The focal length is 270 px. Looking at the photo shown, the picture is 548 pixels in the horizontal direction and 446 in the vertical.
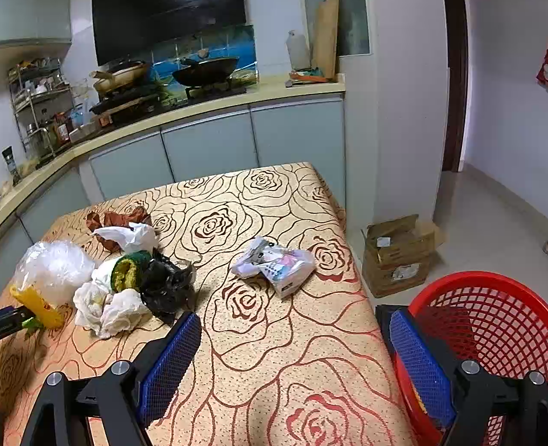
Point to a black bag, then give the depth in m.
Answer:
(165, 284), 0.233 m

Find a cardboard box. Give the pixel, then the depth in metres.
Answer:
(397, 258), 0.906 metres

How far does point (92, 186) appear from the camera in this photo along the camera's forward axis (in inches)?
38.64

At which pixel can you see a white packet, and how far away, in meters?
(277,262), 0.227 meters

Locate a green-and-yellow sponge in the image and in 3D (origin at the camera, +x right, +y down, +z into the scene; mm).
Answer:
[126, 269], at (-157, 45, 247)

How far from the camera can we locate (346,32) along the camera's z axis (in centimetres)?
80.1

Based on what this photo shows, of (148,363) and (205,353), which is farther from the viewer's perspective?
(205,353)

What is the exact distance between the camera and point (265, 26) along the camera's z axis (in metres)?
1.192

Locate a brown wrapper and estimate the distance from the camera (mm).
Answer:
(113, 219), 317 mm

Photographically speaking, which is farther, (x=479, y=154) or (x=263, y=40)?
(x=479, y=154)

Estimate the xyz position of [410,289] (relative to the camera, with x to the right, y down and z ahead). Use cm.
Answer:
(58.0, 28.0, 100.2)

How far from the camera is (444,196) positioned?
156.3cm

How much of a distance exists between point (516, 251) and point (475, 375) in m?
1.615

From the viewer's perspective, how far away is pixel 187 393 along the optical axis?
0.166 metres

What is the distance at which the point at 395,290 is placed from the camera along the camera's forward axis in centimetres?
99.5

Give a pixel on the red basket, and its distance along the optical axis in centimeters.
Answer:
[513, 318], 19.2 centimeters

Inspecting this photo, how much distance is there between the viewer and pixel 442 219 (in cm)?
136.0

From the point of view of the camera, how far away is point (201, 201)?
43.1 centimetres

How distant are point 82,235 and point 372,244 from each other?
96.1 cm

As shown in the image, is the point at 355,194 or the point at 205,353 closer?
the point at 205,353

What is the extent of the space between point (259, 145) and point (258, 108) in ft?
0.499

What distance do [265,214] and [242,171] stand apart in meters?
0.169

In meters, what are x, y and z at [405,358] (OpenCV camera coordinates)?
(0.051, 0.053, 0.084)
